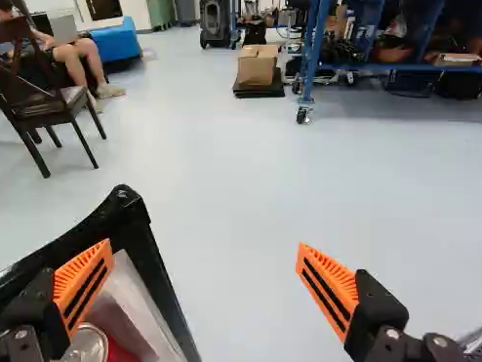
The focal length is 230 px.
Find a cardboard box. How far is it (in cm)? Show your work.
Pixel: (258, 59)
Opposite edges: (238, 65), (275, 65)
Apparent size = 275 - 238 = 37 px
True size ≈ 37.2 cm
Depth = focal length × true size / apparent size = 230 × 37.2 / 37 = 231.2 cm
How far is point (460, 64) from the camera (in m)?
1.474
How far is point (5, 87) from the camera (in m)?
1.352
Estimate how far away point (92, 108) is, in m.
1.827
